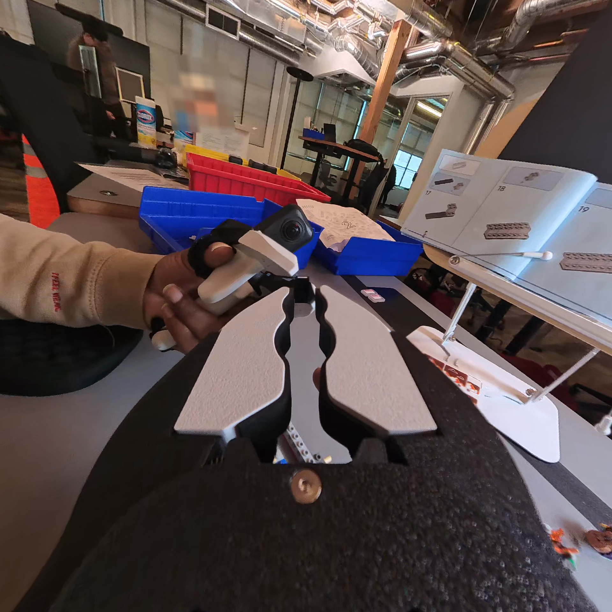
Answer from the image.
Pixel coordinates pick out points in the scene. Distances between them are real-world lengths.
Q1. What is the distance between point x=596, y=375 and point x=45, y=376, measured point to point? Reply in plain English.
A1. The Euclidean distance from point x=596, y=375 to point x=45, y=376 measures 348.9cm.

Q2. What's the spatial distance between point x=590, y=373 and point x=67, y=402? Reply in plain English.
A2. The distance from point x=590, y=373 to point x=67, y=402 is 345.3cm.

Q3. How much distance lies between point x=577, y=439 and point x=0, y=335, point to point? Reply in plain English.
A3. Taking depth into account, point x=577, y=439 and point x=0, y=335 are 67.2cm apart.

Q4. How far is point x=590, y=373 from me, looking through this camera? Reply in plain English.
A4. Seen from the camera, point x=590, y=373 lies at a depth of 227.7cm.

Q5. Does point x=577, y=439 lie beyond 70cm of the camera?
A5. no

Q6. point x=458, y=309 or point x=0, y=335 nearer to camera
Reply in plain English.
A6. In this photo, of point x=458, y=309 and point x=0, y=335, the one closer to the camera is point x=0, y=335.

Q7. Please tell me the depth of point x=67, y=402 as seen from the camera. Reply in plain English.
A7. From where the picture was taken, point x=67, y=402 is about 21.8cm away.

